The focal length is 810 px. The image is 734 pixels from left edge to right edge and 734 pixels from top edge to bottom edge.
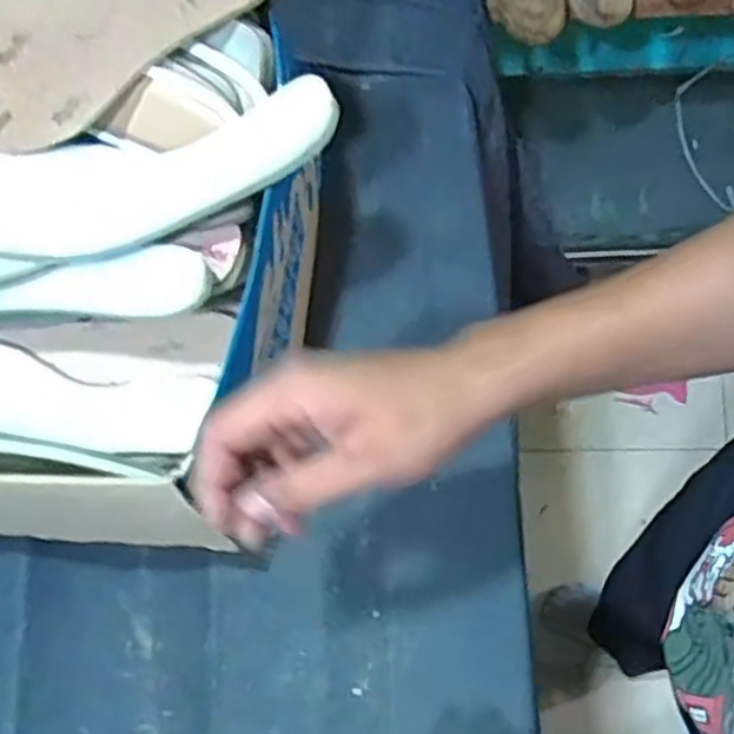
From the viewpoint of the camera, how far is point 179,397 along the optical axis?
1.987 ft

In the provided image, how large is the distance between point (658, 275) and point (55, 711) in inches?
20.73

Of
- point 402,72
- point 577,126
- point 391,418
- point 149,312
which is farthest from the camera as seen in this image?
point 577,126

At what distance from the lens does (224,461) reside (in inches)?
15.41

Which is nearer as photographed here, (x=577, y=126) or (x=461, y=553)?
(x=461, y=553)

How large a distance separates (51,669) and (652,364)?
1.616 feet

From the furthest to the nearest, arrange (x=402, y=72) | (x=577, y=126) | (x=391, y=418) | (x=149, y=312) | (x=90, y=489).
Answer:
(x=577, y=126)
(x=402, y=72)
(x=149, y=312)
(x=90, y=489)
(x=391, y=418)

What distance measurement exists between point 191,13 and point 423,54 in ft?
0.929

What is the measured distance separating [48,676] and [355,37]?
0.595 meters

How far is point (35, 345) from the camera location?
622 mm

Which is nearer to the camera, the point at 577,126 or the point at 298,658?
the point at 298,658

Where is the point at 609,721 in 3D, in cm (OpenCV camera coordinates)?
(43.6, 64.1, 135.0)

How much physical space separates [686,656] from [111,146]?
18.87 inches

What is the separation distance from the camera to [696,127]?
3.274ft

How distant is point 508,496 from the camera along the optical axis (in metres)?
0.605

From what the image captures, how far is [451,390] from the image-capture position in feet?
1.265

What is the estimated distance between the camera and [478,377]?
390mm

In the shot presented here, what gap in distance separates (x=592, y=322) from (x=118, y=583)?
44.2 centimetres

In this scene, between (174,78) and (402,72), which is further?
(402,72)

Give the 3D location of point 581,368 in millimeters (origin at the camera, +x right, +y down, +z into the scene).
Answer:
(111, 1, 407)

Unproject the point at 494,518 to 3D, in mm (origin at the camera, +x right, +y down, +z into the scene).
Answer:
(99, 117, 606)

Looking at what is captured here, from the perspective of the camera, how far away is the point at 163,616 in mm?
656

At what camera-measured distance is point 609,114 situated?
3.359 ft
